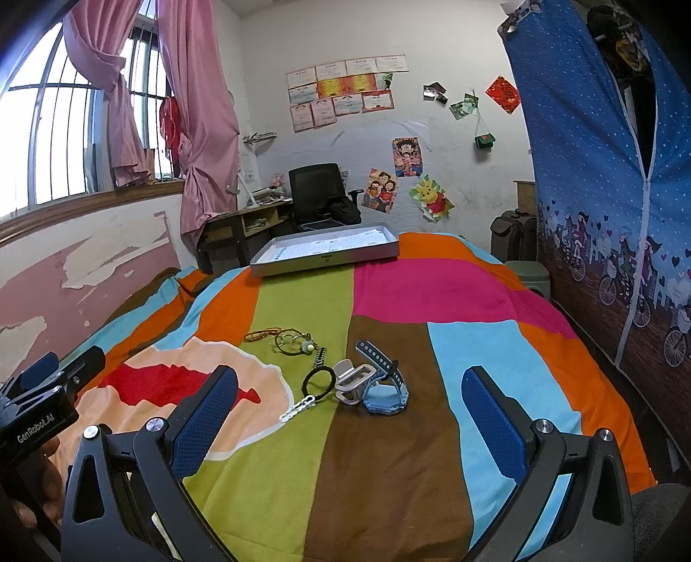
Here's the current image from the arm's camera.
> The spot at pixel <537, 410> and the spot at pixel <225, 135>: which of them is farther from the lens?
[A] the spot at pixel <537, 410>
[B] the spot at pixel <225, 135>
B
> Need depth of the spot at pixel <233, 505> from the camera.
[A] 17.6 cm
[B] 9.8 cm
A
> the depth at the spot at pixel <157, 284>?
[A] 103.6 cm
[B] 163.2 cm
[C] 65.8 cm
A
